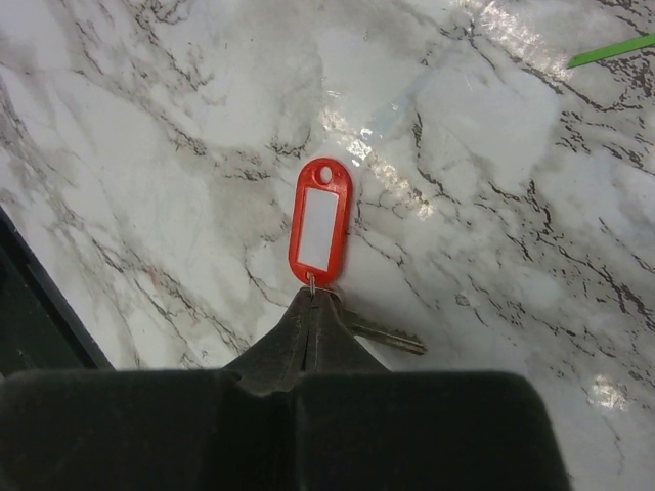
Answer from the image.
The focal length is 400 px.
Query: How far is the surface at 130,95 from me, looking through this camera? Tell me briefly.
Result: Its depth is about 0.191 m.
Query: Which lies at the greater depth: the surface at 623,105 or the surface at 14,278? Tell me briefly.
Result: It would be the surface at 14,278.
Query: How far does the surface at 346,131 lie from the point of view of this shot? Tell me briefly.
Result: 0.140 m from the camera.
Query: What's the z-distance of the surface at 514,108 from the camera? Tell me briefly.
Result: Estimated at 0.113 m.
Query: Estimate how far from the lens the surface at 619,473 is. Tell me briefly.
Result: Depth: 0.122 m.
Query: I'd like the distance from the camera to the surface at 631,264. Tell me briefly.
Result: It's 0.108 m away.
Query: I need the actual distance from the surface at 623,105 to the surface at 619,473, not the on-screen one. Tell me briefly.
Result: About 0.108 m.
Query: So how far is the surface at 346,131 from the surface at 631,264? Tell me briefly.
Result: Somewhere around 0.094 m.
